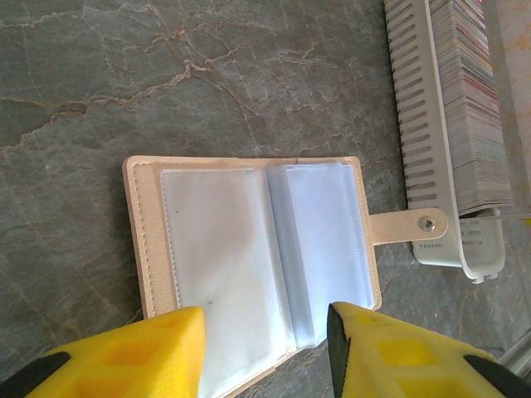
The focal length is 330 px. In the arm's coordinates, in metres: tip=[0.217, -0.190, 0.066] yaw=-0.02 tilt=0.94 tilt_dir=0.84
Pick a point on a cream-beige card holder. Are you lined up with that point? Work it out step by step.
Cream-beige card holder: pixel (260, 242)
Where the gripper would land if lowered vertically: (184, 306)
Offset right in the image ≈ 0.040 m
Offset up in the image ≈ 0.027 m
Image right, in the arm's axes = (cos(yaw), sin(yaw)) = (cos(-0.02), sin(-0.02)) = (1.000, -0.020)
Image up, in the arm's axes = (-sin(yaw), cos(yaw)) = (0.020, 1.000)
Move = offset right * image right + offset up * image up = 0.040 * (1.000, -0.020) + 0.027 * (0.020, 1.000) = (0.041, 0.026) m
Target = tip + move = (0.217, -0.190) + (0.041, 0.026) = (0.258, -0.164) m
Length of the move = sqrt(0.041^2 + 0.026^2) = 0.049 m
Lined up (within 0.02 m)? 0.049 >= 0.02, so no
